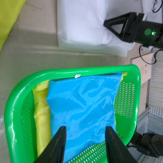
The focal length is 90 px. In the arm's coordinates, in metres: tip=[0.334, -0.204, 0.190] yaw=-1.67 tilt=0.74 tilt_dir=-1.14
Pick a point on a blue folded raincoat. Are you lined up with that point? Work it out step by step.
Blue folded raincoat: at (82, 101)
Spot straight below the gripper: (55, 102)
Offset right in the picture ≈ 0.061 m
Offset up in the picture ≈ -0.011 m
Picture right, in the arm's axes = (cos(yaw), sin(yaw)) = (cos(-1.67), sin(-1.67)) = (-0.099, -0.995)
Picture up, in the arm's axes = (-sin(yaw), cos(yaw)) = (0.995, -0.099)
Move = offset right · picture right + offset up · picture up = 0.061 · (-0.099, -0.995) + (-0.011) · (0.995, -0.099) = (-0.017, -0.060) m
New position = tip + move = (0.334, -0.204) + (-0.017, -0.060) = (0.317, -0.264) m
Length of the move = √((-0.017)² + (-0.060)²) = 0.062 m
Lined up (within 0.02 m)? 0.062 ≥ 0.02, so no
